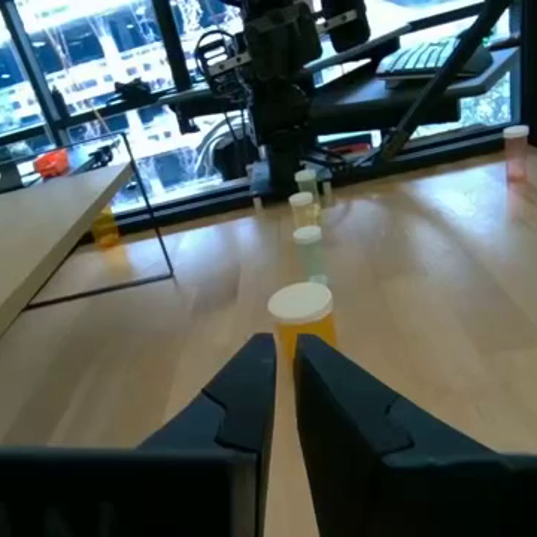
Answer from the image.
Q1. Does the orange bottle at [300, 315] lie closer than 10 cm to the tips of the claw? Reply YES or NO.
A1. NO.

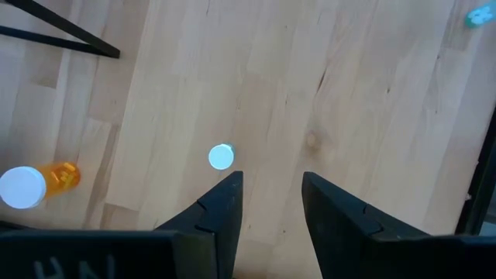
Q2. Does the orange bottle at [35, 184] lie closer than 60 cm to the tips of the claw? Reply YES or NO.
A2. YES.

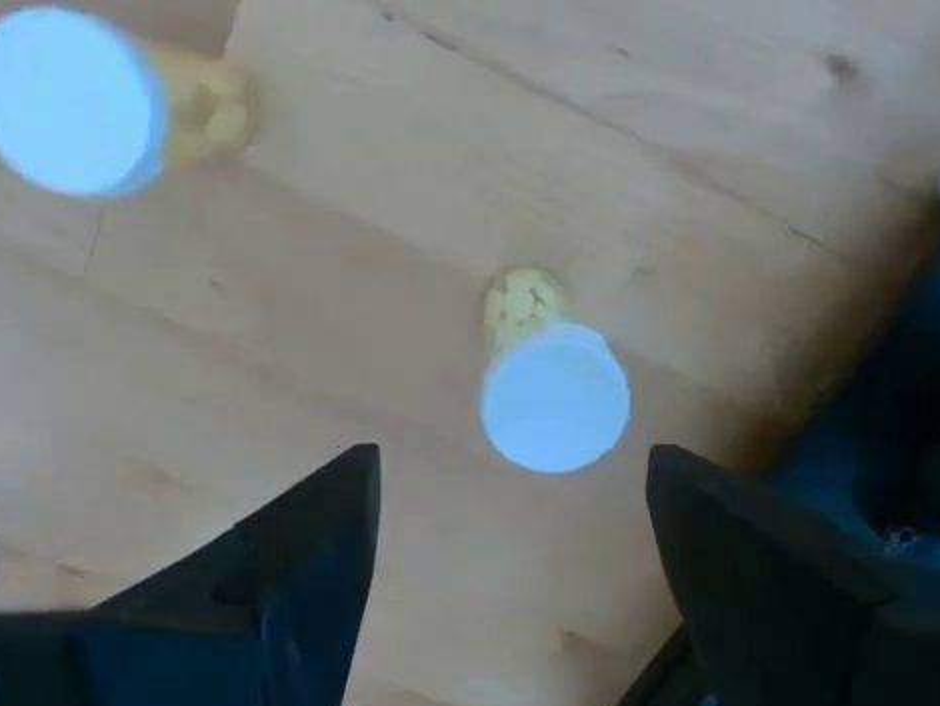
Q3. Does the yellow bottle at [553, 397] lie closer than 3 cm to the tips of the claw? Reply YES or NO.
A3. YES.

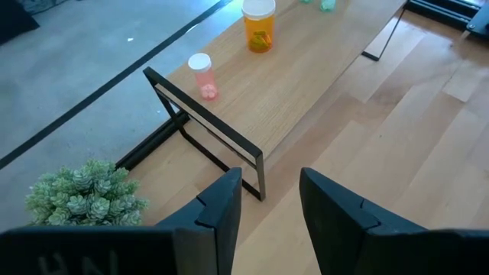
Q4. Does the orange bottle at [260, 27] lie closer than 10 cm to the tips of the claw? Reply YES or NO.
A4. NO.

